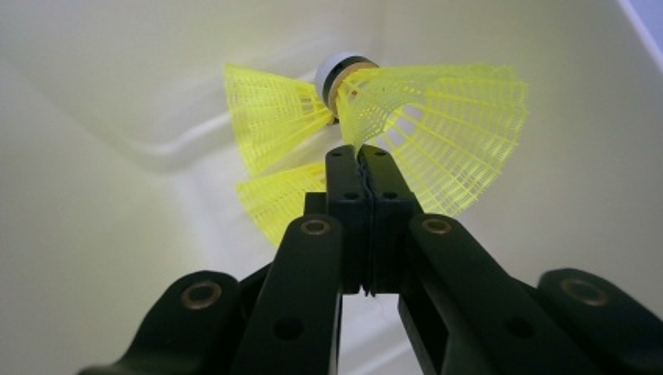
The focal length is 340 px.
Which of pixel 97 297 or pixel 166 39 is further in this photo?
pixel 97 297

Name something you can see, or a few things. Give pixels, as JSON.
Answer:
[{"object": "yellow shuttlecock", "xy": [438, 132]}]

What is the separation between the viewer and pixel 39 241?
0.714ft

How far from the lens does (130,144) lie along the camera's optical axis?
212 millimetres

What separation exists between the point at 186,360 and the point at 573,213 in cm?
26.2

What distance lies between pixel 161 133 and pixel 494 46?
240 millimetres

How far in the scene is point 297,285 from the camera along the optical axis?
0.06 m

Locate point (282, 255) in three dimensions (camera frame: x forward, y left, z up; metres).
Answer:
(0.070, 0.010, -0.014)

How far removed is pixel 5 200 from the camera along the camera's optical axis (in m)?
0.22

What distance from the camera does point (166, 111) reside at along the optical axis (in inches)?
8.59

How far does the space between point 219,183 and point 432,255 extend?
7.15 inches

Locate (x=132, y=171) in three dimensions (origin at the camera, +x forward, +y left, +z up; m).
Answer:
(0.222, 0.131, 0.011)

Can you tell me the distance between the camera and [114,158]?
0.22 m

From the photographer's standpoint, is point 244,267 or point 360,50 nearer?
point 244,267

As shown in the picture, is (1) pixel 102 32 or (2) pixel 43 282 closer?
(1) pixel 102 32

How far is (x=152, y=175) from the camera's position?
0.726ft

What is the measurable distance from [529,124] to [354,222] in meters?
0.21

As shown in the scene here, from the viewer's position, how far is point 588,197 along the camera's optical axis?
9.18 inches
